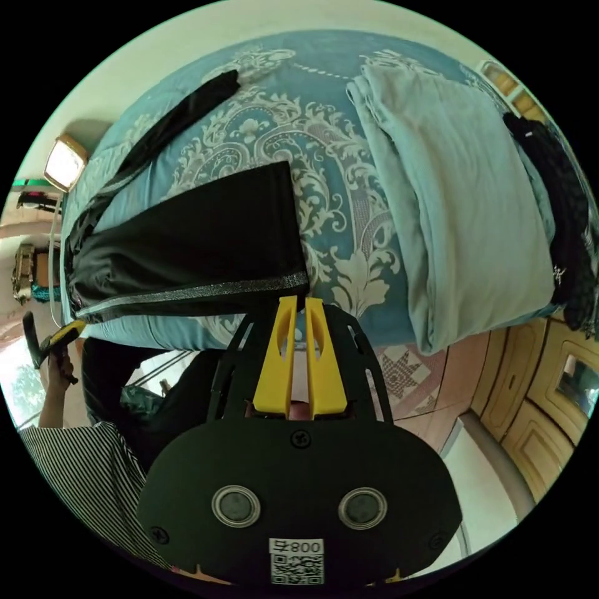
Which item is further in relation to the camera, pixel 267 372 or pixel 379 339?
pixel 379 339

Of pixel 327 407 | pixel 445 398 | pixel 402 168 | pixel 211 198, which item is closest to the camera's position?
pixel 327 407

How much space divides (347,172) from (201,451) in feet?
0.93

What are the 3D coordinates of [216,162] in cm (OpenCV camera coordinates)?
(-13.4, -23.0, 20.6)

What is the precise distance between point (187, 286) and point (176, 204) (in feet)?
0.48

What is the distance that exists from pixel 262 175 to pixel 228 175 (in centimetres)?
5.8

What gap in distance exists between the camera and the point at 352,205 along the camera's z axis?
0.19m

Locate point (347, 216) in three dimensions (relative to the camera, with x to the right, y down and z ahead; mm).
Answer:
(58, -111, 196)

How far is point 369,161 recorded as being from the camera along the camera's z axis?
0.18 meters

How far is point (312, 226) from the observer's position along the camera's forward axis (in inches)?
7.98

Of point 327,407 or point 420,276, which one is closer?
point 327,407

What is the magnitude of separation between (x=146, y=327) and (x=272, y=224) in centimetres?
31.8

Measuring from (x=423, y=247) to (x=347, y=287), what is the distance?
0.11 m

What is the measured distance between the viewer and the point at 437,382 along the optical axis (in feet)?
2.70

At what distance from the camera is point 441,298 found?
0.17m

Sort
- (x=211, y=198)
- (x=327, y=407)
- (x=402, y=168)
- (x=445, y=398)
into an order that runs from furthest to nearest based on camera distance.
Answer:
(x=445, y=398) > (x=211, y=198) > (x=402, y=168) > (x=327, y=407)

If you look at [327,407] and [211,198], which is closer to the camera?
[327,407]

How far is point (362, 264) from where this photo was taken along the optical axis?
200 millimetres

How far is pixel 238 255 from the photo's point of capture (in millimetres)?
218

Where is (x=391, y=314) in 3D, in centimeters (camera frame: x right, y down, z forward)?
(11.5, 0.9, 20.5)

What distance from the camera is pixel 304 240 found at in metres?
0.21

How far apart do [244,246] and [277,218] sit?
56 millimetres

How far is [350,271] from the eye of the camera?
20.3 cm
